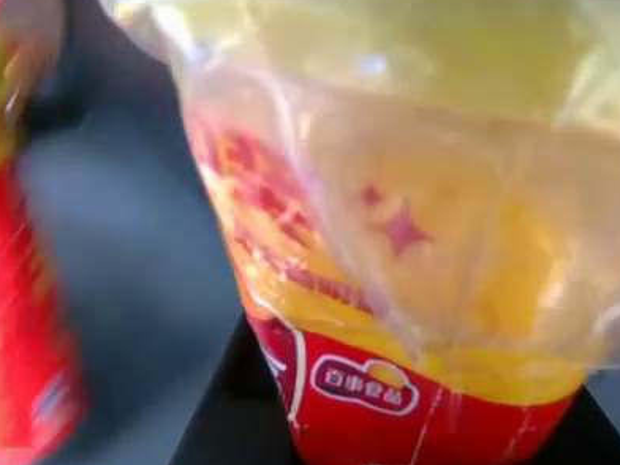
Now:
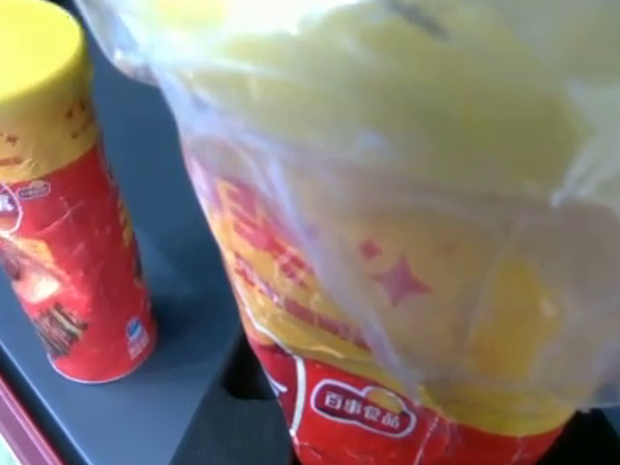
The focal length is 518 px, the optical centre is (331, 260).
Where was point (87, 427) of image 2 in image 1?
out of view
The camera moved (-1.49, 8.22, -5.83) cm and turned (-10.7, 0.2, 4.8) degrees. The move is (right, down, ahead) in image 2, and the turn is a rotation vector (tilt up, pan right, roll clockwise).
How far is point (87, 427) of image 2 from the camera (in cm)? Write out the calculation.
In image 1: out of view, so can't triangulate
Estimated depth ≈ 33.1 cm
